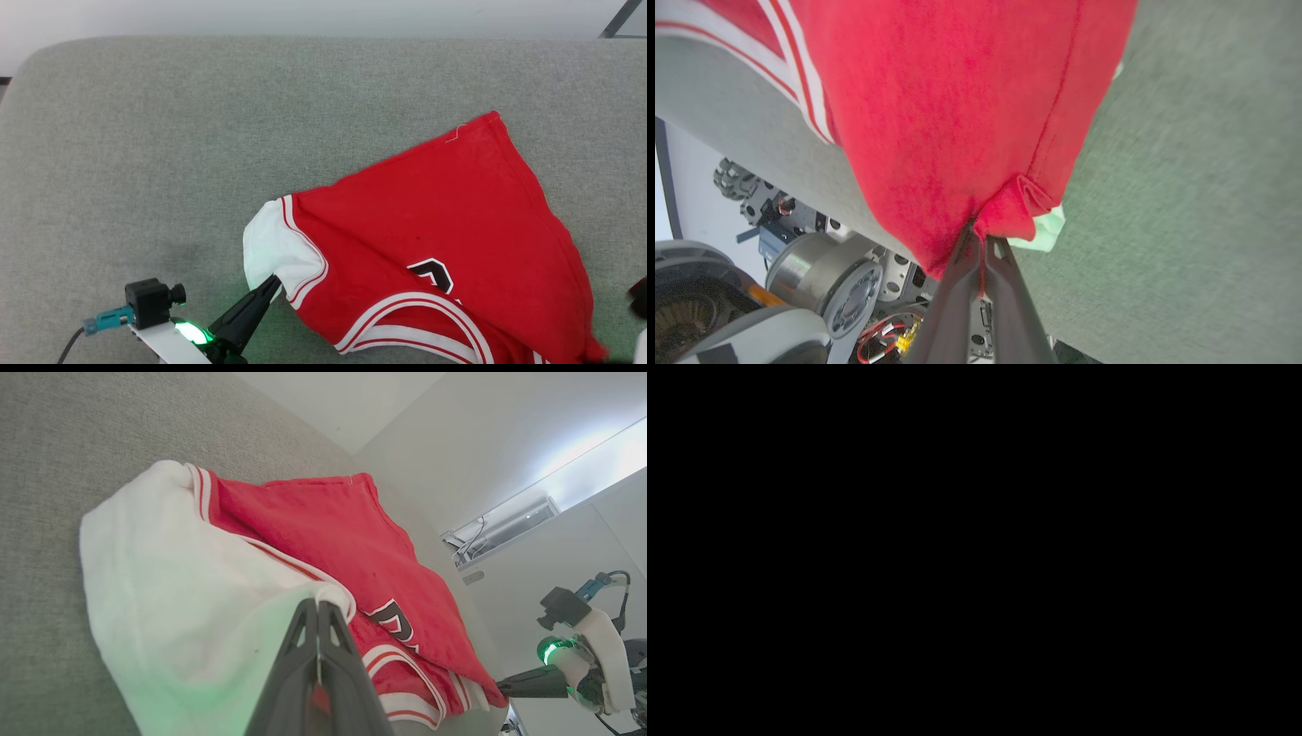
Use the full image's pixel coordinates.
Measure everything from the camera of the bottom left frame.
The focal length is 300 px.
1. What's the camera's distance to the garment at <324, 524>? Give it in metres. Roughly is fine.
Approx. 0.25 metres
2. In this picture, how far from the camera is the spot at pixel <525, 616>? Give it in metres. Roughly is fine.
Approx. 1.17 metres
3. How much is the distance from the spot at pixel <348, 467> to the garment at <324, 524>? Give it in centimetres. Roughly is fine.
Approx. 19 centimetres
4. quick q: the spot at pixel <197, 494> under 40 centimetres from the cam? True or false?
True
